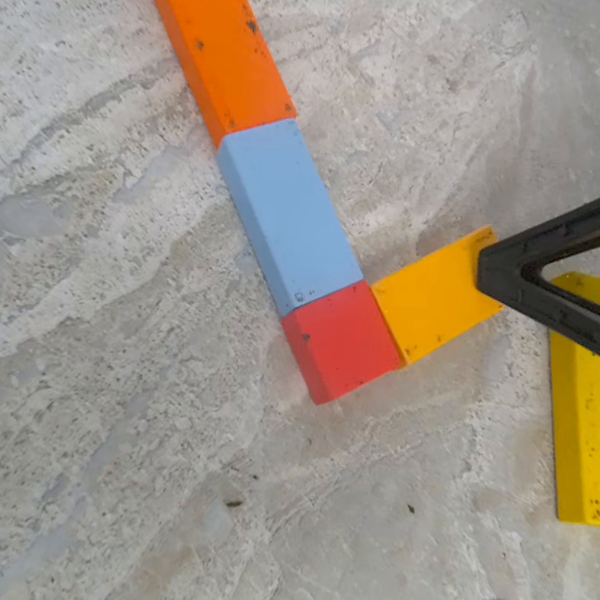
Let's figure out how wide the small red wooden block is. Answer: Somewhere near 33 mm.
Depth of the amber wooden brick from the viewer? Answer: Depth: 208 mm.
